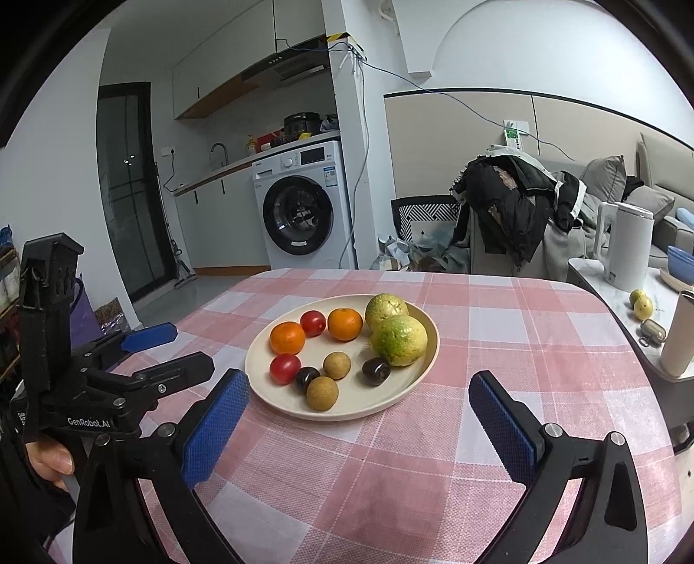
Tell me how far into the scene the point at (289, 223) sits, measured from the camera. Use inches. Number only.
68.9
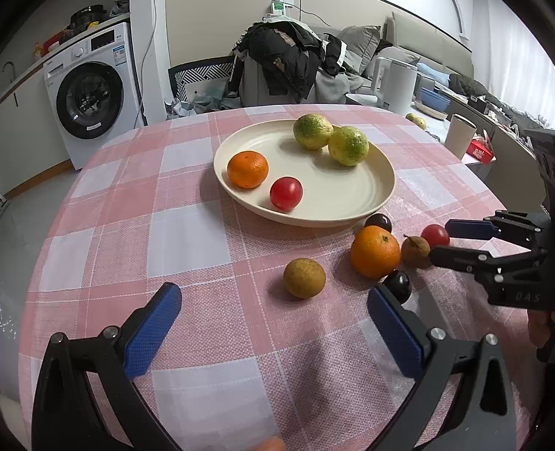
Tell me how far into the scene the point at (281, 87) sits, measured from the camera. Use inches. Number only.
41.9
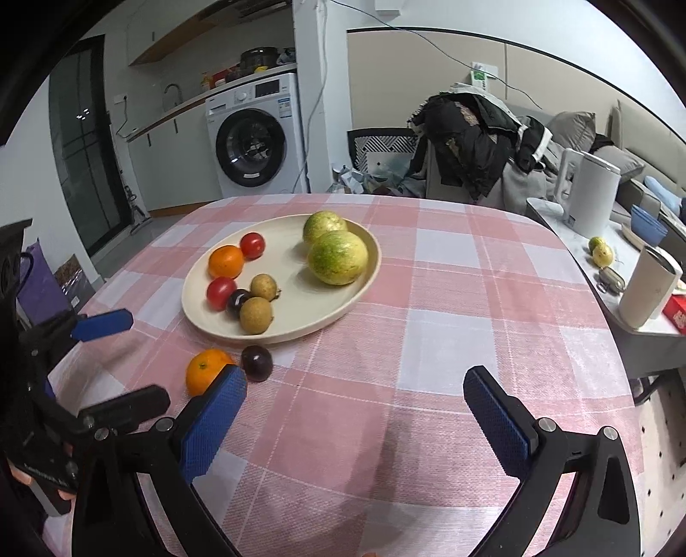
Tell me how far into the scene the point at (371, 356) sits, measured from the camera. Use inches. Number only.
7.7
